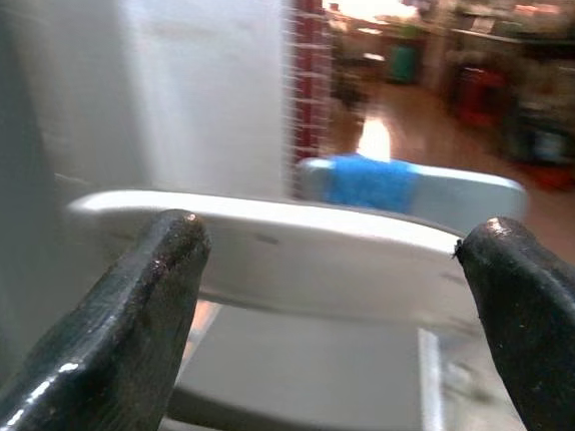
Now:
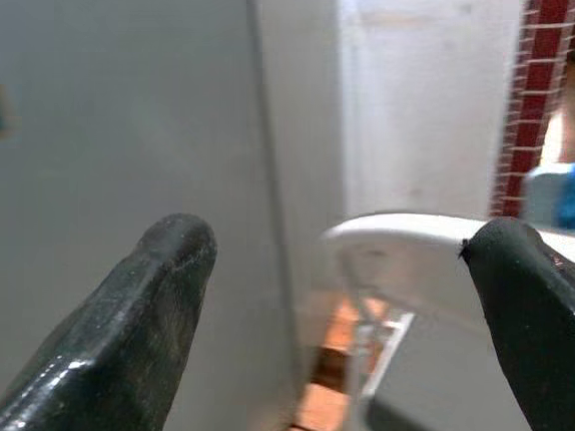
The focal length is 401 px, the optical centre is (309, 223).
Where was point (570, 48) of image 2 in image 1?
[332, 68]
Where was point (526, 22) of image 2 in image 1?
[292, 41]
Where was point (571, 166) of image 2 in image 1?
[329, 162]
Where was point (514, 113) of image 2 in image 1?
[294, 119]
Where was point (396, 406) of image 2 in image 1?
[194, 389]
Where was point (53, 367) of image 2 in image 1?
on the gripper
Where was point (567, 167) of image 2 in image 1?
[327, 163]
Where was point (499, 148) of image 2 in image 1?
[286, 147]
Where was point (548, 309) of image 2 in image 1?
on the gripper
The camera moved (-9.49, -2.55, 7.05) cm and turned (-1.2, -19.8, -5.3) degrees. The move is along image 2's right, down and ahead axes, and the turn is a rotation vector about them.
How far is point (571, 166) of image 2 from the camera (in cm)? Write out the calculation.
In image 1: (329, 162)
Lens distortion: small
With the camera's turn undone = (329, 162) rotated by (1.2, 19.8, 5.3) degrees = (483, 157)
Shift in x = 483 − 571 = -88 px
Pixels from centre = 483 − 309 = 174 px
Depth = (focal length × move right − pixels from centre × move ahead) / shift = (401 × (-9.49) − 174 × 7.05) / (-88) = (-3805.49 − 1226.7) / (-88) = -5032.19 / (-88) = 57.2 cm
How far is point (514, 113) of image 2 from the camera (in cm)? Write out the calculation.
In image 1: (294, 119)
Lens distortion: small
With the camera's turn undone = (294, 119) rotated by (1.2, 19.8, 5.3) degrees = (448, 110)
Shift in x = 448 − 514 = -66 px
Pixels from centre = 448 − 309 = 139 px
Depth = (focal length × move right − pixels from centre × move ahead) / shift = (401 × (-9.49) − 139 × 7.05) / (-66) = (-3805.49 − 979.95) / (-66) = -4785.44 / (-66) = 72.5 cm
